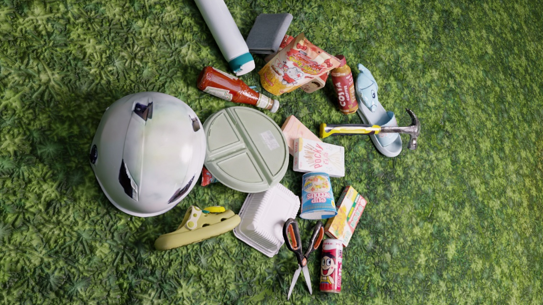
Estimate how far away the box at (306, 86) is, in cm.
120.1
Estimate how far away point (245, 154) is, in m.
1.032
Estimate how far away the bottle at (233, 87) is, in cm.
107.5
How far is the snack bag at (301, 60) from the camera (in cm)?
111.3
